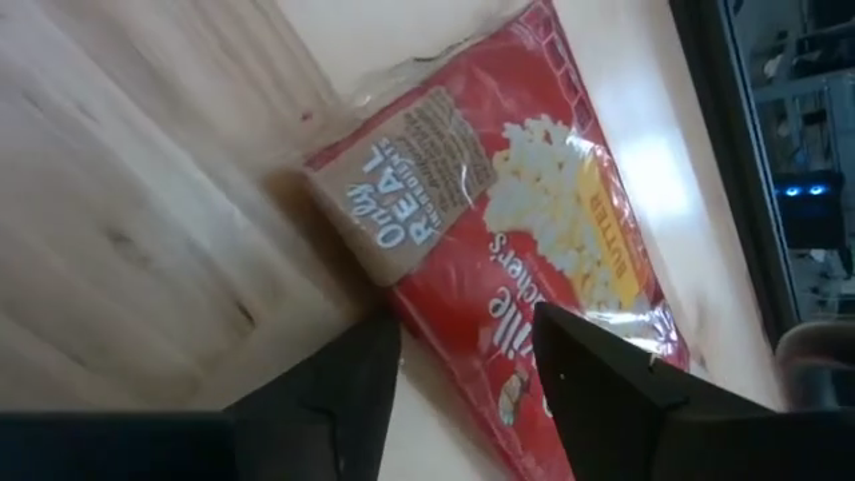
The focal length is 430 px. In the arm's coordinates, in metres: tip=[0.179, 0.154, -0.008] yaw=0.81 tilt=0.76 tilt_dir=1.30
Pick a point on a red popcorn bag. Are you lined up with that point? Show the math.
Red popcorn bag: pixel (536, 229)
Spot straight below the gripper: (470, 320)
Error right in the image: about 0.014 m
Error up in the image: about 0.023 m
Image right, in the arm's axes = (cos(yaw), sin(yaw)) = (cos(0.81), sin(0.81)) = (0.689, 0.724)
Image up, in the arm's axes = (-sin(yaw), cos(yaw)) = (-0.724, 0.689)
Move = error right * image right + error up * image up = 0.014 * (0.689, 0.724) + 0.023 * (-0.724, 0.689) = (-0.007, 0.026) m
Target = tip + move = (0.179, 0.154) + (-0.007, 0.026) = (0.172, 0.180) m
Length of the move = sqrt((-0.007)^2 + 0.026^2) = 0.027 m
Lined up (within 0.02 m)? 0.027 >= 0.02, so no
